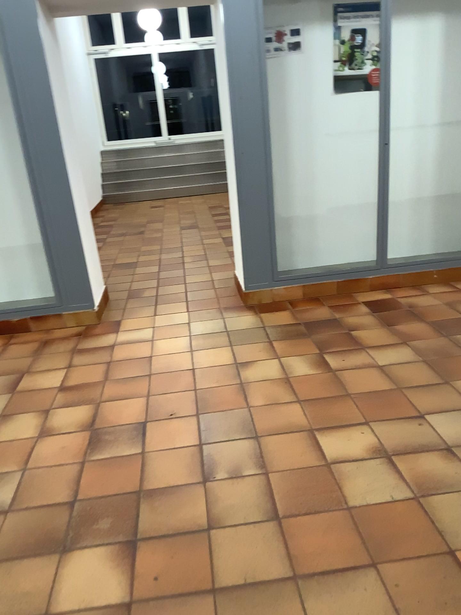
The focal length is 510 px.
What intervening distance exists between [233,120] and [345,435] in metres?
2.23

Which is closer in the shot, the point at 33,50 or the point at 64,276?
the point at 33,50

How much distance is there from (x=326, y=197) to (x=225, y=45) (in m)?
1.40

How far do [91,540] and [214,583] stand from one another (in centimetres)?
48

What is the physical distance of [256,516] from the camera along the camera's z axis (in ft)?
5.94

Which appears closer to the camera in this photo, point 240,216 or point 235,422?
point 235,422

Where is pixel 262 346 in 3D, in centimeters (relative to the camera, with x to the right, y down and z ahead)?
(20, 28, 314)

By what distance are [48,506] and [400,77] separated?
3703 millimetres

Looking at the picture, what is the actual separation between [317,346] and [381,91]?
1849 millimetres

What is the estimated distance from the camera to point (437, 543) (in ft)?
5.37

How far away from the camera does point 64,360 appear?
319 cm

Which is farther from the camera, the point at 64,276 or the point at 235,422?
the point at 64,276

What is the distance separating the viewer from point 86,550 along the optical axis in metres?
1.74

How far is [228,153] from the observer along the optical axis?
354cm

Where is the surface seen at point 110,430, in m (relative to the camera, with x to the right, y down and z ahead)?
(-0.56, 0.61, 2.41)

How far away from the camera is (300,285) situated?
13.2ft

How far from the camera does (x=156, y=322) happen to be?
3.68 meters

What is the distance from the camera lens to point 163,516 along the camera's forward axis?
1853 mm

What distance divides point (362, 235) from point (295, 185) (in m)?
0.70

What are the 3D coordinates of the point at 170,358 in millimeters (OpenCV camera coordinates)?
(-359, 348, 3098)

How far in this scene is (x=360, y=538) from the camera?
66.2 inches

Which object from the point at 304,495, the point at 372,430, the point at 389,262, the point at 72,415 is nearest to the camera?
the point at 304,495

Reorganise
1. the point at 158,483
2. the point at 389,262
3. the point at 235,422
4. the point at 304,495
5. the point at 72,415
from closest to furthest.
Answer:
the point at 304,495 < the point at 158,483 < the point at 235,422 < the point at 72,415 < the point at 389,262
